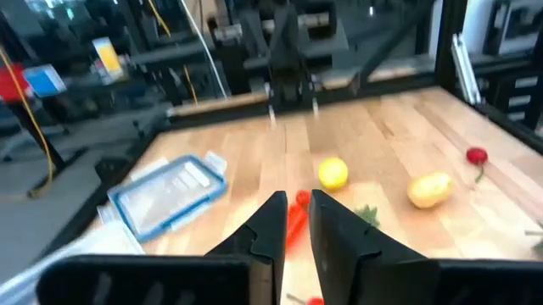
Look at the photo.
(1) Give me the range from the camera to the spot at pixel [42, 195].
(A) 12.9 feet
(B) 7.7 feet
Solution: B
(2) Work out whether the spot at pixel [237, 178] or the spot at pixel [94, 84] is the more distant one.
(A) the spot at pixel [237, 178]
(B) the spot at pixel [94, 84]
Solution: B
(3) What depth does the camera see the spot at pixel [77, 77] at?
(A) 3.4 feet
(B) 5.0 feet
(C) 7.1 feet
(D) 2.4 feet
Solution: C
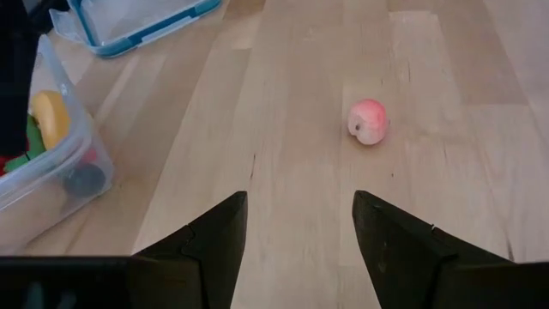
(4) Give me the range from the camera to the spot at pixel [35, 247].
(A) 0.7 feet
(B) 0.4 feet
(C) 0.2 feet
Solution: A
(5) Work out whether the spot at pixel [391, 239] or the spot at pixel [74, 182] is the more distant one.
(A) the spot at pixel [74, 182]
(B) the spot at pixel [391, 239]
Solution: A
(6) What depth does the camera see the spot at pixel [483, 168] at?
(A) 0.9 feet
(B) 1.3 feet
(C) 0.6 feet
(D) 0.4 feet
Solution: C
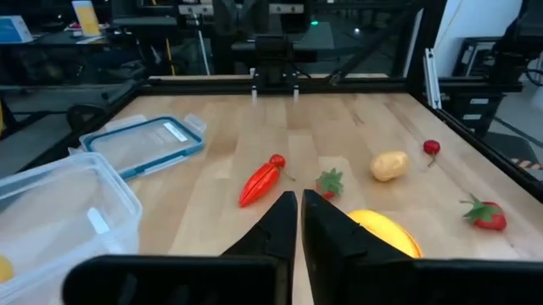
(7) Give me the range from the camera to the spot at pixel [422, 217].
(A) 1.1 feet
(B) 0.5 feet
Solution: A
(8) Work out whether the spot at pixel [502, 98] or the spot at pixel [473, 211] is the more distant one.
(A) the spot at pixel [473, 211]
(B) the spot at pixel [502, 98]
Solution: B
(9) What depth does the camera see the spot at pixel [501, 219] at?
(A) 4.3 feet
(B) 1.0 feet
(C) 2.1 feet
Solution: B
